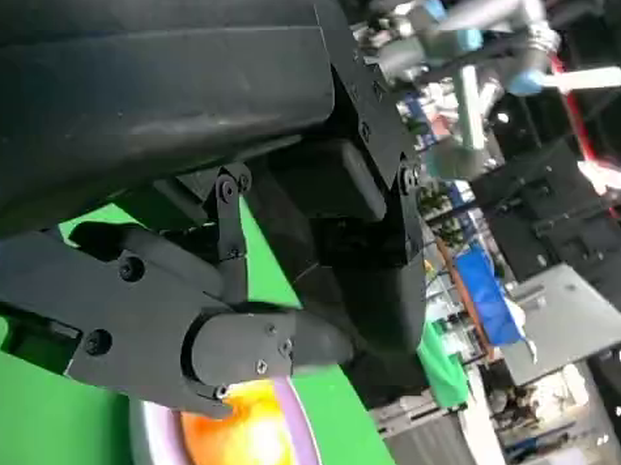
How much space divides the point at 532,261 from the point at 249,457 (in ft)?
8.186

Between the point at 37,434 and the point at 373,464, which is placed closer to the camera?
the point at 37,434

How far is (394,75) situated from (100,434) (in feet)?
5.446

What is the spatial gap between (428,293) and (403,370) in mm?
188

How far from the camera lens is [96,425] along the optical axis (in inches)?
9.39

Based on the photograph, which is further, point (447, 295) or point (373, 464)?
point (447, 295)

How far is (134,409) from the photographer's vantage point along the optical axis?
0.806 ft

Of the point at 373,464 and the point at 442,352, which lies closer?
the point at 373,464

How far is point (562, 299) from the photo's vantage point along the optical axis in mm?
1667

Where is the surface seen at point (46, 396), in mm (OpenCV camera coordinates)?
(-112, 70, 222)

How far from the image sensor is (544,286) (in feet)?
5.897

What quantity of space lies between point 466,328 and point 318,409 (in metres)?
0.763

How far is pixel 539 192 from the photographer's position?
8.491ft

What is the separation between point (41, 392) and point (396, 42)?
1.700m

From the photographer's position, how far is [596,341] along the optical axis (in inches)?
54.56

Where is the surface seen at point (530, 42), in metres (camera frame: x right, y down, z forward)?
(0.749, -0.652, 1.740)

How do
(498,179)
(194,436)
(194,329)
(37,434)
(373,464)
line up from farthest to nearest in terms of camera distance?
(498,179), (373,464), (194,436), (37,434), (194,329)

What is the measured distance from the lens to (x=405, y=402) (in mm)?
1173

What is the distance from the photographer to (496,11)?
5.572 ft

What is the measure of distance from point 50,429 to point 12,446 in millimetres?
19

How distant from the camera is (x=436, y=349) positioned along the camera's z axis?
1.141m

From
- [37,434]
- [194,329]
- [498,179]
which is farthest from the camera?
[498,179]

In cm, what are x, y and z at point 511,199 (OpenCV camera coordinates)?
(105.4, -17.5, 264.7)
